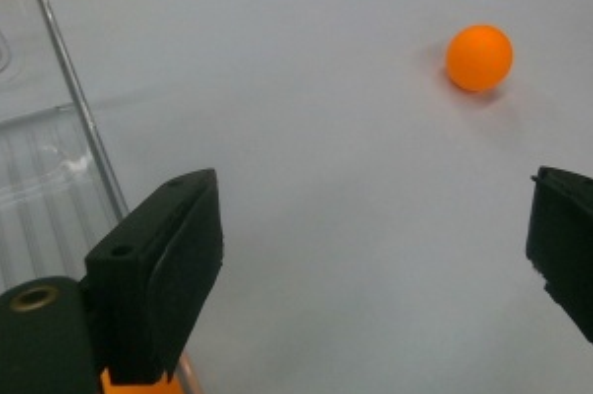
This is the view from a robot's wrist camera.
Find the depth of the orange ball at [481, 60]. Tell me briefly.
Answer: The estimated depth of the orange ball at [481, 60] from the camera is 25.1 cm.
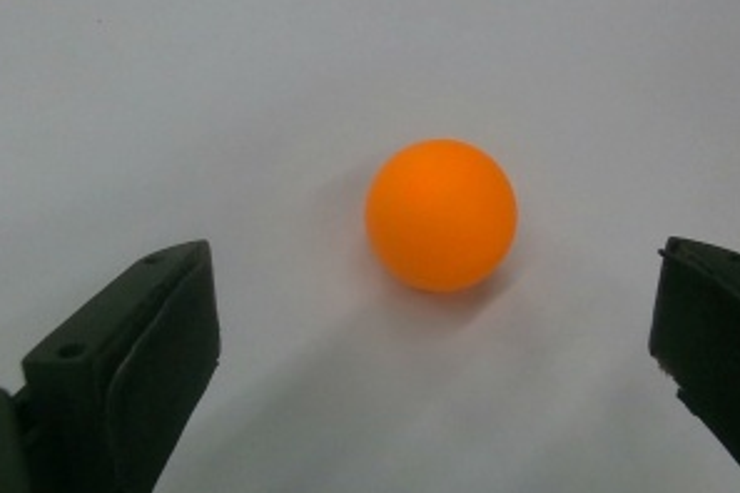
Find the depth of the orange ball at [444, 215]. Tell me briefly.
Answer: The estimated depth of the orange ball at [444, 215] from the camera is 12.9 cm.
